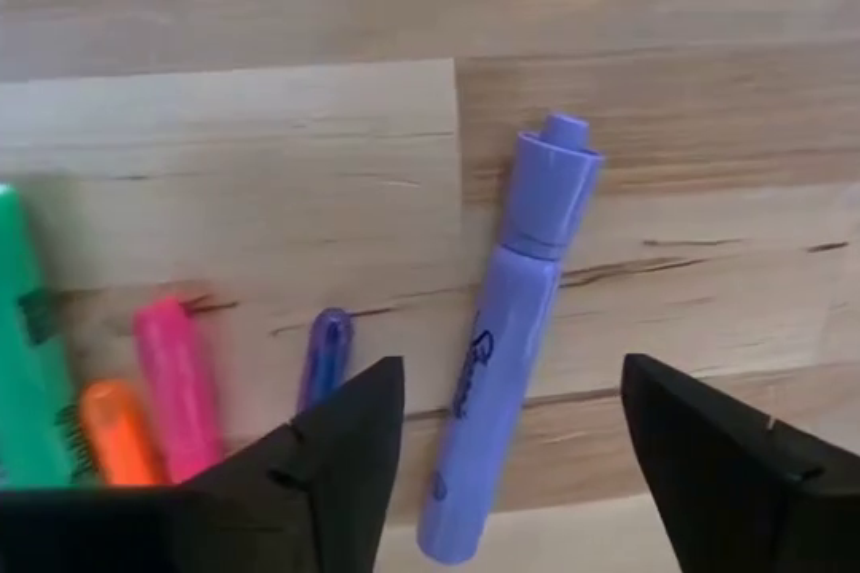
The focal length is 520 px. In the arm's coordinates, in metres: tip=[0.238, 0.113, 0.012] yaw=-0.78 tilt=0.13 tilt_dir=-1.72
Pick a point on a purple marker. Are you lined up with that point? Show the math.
Purple marker: at (507, 333)
Spot straight below the gripper: (509, 331)
Gap right in the picture ≈ -0.001 m
Gap up in the picture ≈ -0.001 m
Picture right, in the arm's axes = (cos(yaw), sin(yaw)) = (cos(-0.78), sin(-0.78)) = (0.711, -0.703)
Picture up, in the arm's axes = (-sin(yaw), cos(yaw)) = (0.703, 0.711)
Move = gap right * picture right + gap up * picture up = -0.001 * (0.711, -0.703) + (-0.001) * (0.703, 0.711) = (-0.001, 0.000) m
Goal = tip + move = (0.238, 0.113) + (-0.001, 0.000) = (0.237, 0.113) m
Length of the move = sqrt((-0.001)^2 + 0.000^2) = 0.001 m
Lined up (within 0.02 m)? 0.001 < 0.02, so yes
